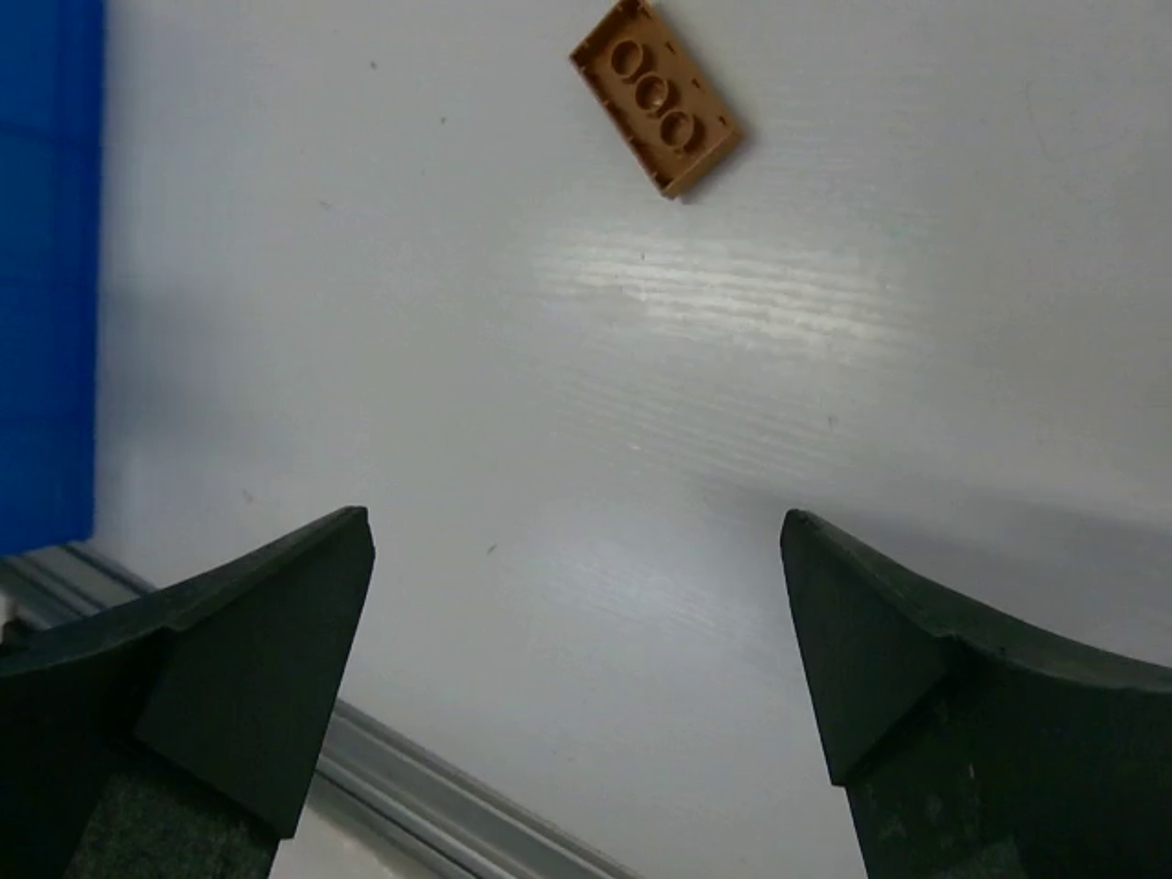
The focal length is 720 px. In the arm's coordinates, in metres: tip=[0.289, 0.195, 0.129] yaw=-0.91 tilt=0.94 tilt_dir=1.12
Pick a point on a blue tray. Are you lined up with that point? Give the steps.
Blue tray: pixel (50, 37)
Where the gripper would land, going straight down: (758, 475)
Error right in the picture ≈ -0.380 m
Error up in the picture ≈ 0.218 m
Picture right, in the arm's axes = (cos(yaw), sin(yaw)) = (cos(-0.91), sin(-0.91)) = (0.614, -0.790)
Picture up, in the arm's axes = (-sin(yaw), cos(yaw)) = (0.790, 0.614)
Move = error right * picture right + error up * picture up = -0.380 * (0.614, -0.790) + 0.218 * (0.790, 0.614) = (-0.061, 0.434) m
Target = tip + move = (0.289, 0.195) + (-0.061, 0.434) = (0.228, 0.629) m
Distance to move = sqrt((-0.061)^2 + 0.434^2) = 0.438 m
Lined up (within 0.02 m)? 0.438 >= 0.02, so no
